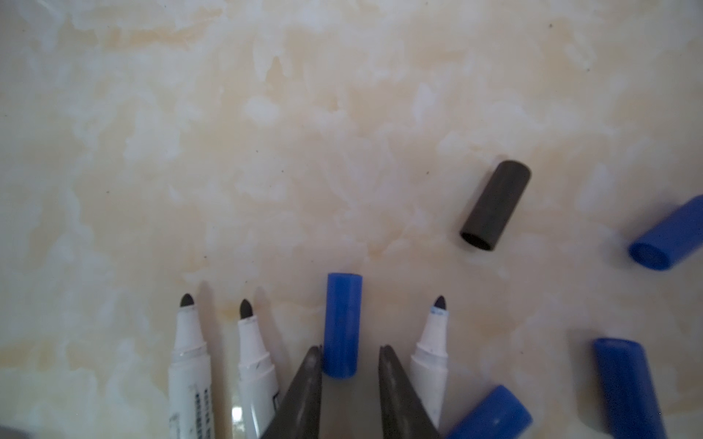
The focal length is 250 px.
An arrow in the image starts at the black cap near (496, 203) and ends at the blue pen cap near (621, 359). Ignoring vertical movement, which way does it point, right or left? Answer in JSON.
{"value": "right"}
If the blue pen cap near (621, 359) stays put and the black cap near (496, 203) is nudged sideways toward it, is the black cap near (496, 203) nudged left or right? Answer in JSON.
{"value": "right"}
